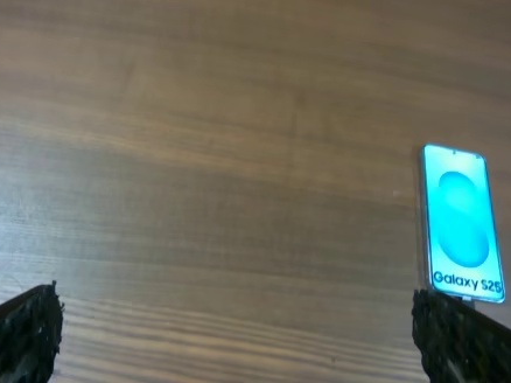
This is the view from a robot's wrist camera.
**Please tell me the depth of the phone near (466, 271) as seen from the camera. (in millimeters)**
335 millimeters

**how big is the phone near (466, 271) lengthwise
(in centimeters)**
14.5 centimeters

